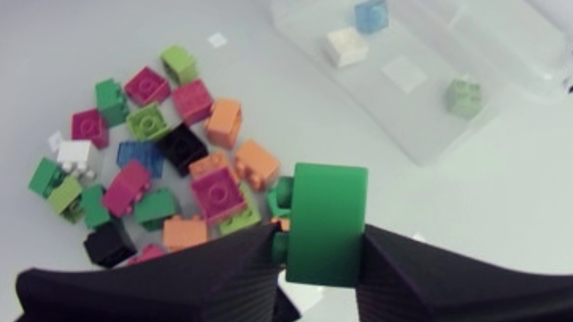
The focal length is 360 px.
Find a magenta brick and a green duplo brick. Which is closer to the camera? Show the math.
Magenta brick: at (219, 200), depth ≈ 25.1 cm
Green duplo brick: at (323, 243), depth ≈ 9.0 cm
Depths: 9.0 < 25.1
Answer: green duplo brick
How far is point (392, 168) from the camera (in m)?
0.320
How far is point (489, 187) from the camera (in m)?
0.323
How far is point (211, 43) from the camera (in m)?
0.361
